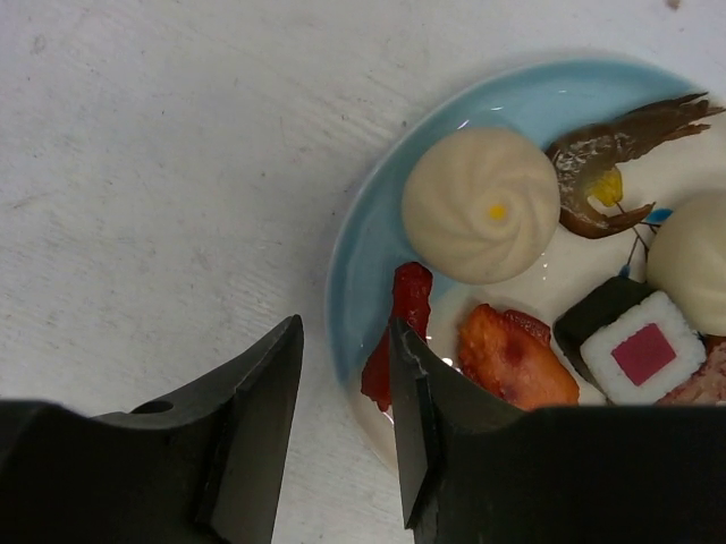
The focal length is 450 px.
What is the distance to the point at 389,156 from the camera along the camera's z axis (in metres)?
0.18

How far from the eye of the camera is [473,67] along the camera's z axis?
181 mm

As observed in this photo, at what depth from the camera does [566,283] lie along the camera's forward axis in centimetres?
20.2

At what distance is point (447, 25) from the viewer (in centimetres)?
17.7

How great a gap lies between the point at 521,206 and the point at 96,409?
0.20 meters

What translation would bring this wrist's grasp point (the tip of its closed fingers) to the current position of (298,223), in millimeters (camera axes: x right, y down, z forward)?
(-21, -40, 42)

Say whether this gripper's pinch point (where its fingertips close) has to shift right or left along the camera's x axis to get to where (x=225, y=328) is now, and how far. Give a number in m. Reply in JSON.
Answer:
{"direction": "left", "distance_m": 0.056}

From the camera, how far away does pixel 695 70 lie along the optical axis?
7.27 inches

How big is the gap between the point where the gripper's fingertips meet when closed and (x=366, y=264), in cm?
4.7

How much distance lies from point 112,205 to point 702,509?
0.21 meters

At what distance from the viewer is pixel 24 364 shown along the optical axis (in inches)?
7.84

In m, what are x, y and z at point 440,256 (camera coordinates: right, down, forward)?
(0.029, -0.008, 0.165)

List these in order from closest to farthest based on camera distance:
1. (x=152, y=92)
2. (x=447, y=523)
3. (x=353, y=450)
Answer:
1. (x=447, y=523)
2. (x=152, y=92)
3. (x=353, y=450)

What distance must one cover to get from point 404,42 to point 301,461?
0.637ft

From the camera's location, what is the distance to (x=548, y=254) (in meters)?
0.20

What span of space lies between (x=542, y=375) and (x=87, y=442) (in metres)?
0.17

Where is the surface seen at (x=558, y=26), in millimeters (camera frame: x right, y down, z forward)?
(79, -103, 179)

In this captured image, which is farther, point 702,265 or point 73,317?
point 73,317

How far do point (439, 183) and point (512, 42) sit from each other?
0.247 feet

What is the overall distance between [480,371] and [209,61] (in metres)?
0.17

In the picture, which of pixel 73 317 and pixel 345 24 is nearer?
pixel 345 24

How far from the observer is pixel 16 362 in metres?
0.20

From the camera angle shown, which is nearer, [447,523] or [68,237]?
[447,523]

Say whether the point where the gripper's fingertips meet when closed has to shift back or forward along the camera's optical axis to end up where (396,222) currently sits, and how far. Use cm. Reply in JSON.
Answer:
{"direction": "forward", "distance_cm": 3.7}

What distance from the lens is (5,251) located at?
7.39 inches

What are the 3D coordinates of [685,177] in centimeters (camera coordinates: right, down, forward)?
(14.2, -4.5, 19.3)

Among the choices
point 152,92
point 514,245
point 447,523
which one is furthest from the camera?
point 152,92
